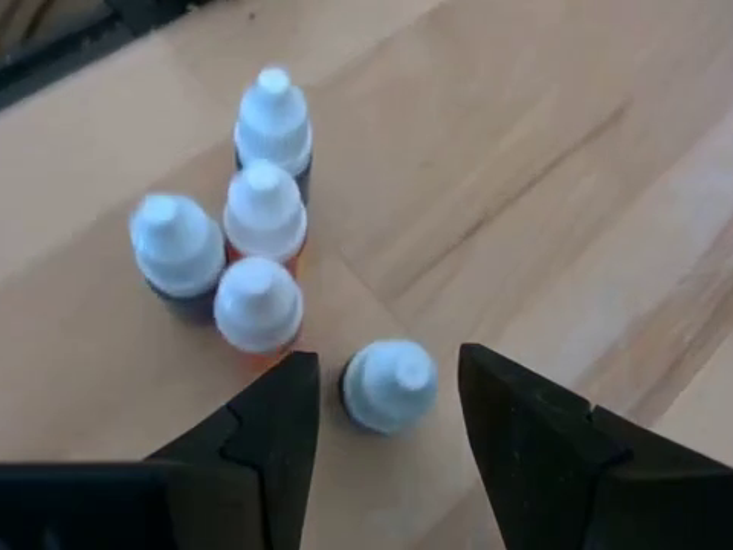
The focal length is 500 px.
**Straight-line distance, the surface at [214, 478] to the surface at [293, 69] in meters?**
0.139

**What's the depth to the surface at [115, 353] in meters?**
0.119

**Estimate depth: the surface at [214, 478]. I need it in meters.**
0.043

